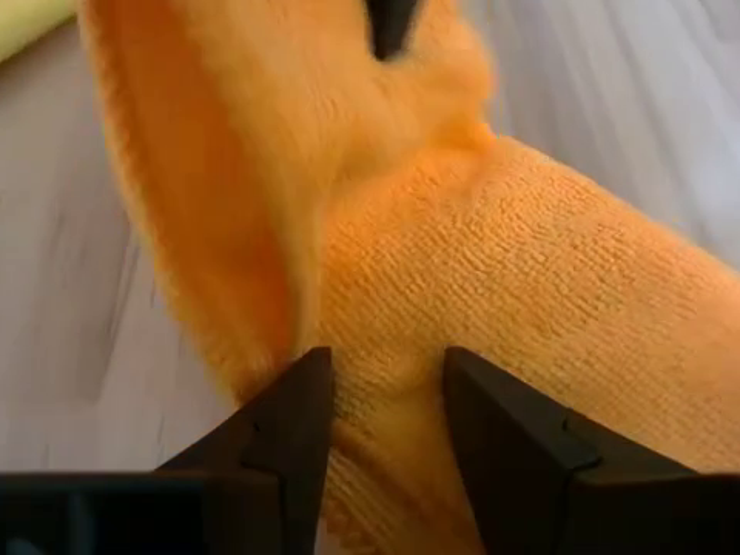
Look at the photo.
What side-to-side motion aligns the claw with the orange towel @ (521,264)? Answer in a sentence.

Lining my fingers up with the orange towel @ (521,264) takes a sideways move of 3.0 centimetres right.

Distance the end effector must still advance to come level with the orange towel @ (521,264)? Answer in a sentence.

For the fingertips to be even with the orange towel @ (521,264), the arm must advance 1.8 centimetres.

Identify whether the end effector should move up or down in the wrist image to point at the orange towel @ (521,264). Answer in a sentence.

In the wrist camera frame, the gripper points at the orange towel @ (521,264) by going up.

